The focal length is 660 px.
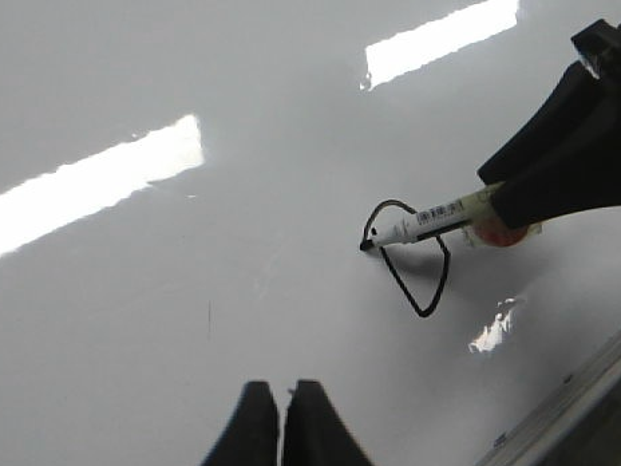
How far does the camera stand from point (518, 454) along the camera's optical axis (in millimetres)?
326

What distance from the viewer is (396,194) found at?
369mm

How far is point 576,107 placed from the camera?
32.4 centimetres

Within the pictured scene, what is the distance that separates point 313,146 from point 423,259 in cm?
8.5

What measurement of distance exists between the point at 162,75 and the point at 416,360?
191mm

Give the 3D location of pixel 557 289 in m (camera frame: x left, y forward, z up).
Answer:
(-0.144, 0.393, -0.033)

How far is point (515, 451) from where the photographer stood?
32.7cm

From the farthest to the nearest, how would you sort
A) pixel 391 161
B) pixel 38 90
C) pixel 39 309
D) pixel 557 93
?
pixel 391 161 > pixel 557 93 > pixel 38 90 > pixel 39 309

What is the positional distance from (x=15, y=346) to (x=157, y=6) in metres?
0.195

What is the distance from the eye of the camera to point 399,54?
0.420 meters

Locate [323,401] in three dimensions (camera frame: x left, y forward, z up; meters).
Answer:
(-0.002, 0.102, -0.026)

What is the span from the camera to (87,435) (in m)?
0.244

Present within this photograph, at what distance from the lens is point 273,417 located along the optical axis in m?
0.096

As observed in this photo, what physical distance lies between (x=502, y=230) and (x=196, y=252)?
153mm

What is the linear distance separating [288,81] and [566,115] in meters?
0.145

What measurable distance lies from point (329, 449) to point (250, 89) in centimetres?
28.9

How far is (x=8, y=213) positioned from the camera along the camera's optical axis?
10.49 inches

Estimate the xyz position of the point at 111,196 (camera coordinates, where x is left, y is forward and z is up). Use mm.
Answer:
(88, 290, 16)

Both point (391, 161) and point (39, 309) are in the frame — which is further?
point (391, 161)

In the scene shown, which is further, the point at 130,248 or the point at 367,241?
the point at 367,241

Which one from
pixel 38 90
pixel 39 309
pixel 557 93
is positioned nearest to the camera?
pixel 39 309

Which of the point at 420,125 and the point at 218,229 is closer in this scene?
the point at 218,229

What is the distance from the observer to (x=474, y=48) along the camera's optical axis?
457 mm
